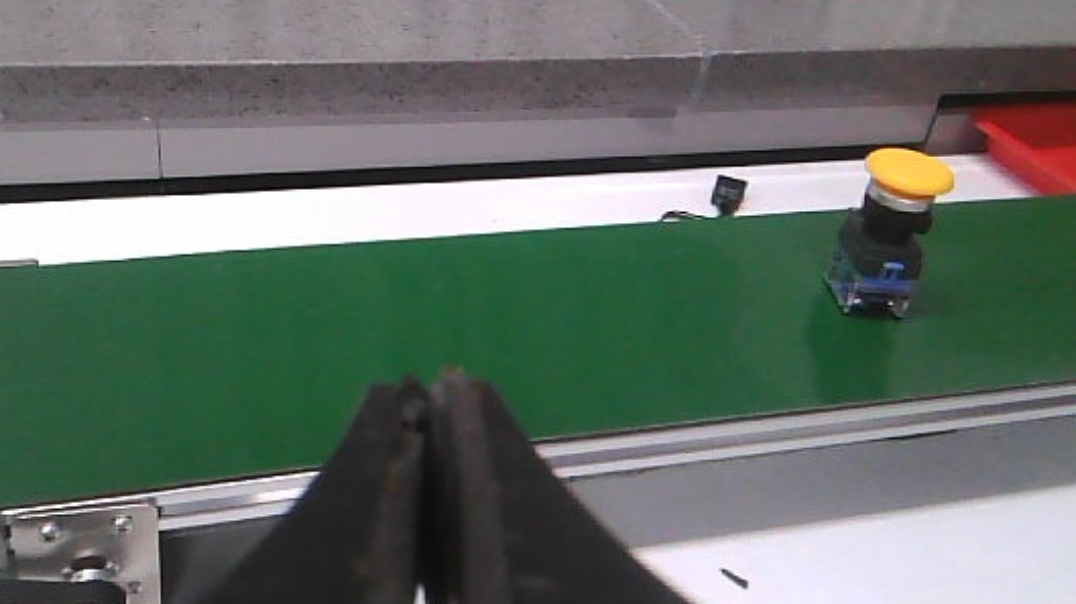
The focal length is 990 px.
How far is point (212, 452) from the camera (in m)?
0.379
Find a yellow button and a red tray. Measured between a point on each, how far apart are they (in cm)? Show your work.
Yellow button: pixel (910, 173), depth ≈ 45.2 cm
Red tray: pixel (1028, 137), depth ≈ 79.5 cm
Gap in the image plane ≈ 26.1 cm
Depth gap = 79.5 - 45.2 = 34.3 cm
Distance = √(gap in the image plane² + depth gap²) = √(26.1² + 34.3²) = 43.1 cm
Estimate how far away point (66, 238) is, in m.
0.612
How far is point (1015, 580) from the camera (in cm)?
43.9
